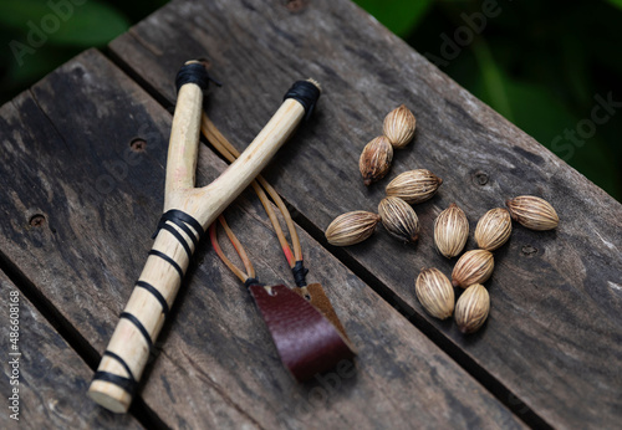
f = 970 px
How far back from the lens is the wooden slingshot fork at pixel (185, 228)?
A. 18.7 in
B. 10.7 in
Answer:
A
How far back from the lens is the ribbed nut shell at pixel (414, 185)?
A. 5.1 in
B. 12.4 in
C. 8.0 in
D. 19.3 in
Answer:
D
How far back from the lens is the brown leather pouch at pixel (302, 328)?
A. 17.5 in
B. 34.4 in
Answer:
A
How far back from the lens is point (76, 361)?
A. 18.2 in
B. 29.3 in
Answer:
A
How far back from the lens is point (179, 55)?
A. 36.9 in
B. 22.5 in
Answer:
B
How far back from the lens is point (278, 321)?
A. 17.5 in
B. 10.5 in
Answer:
A
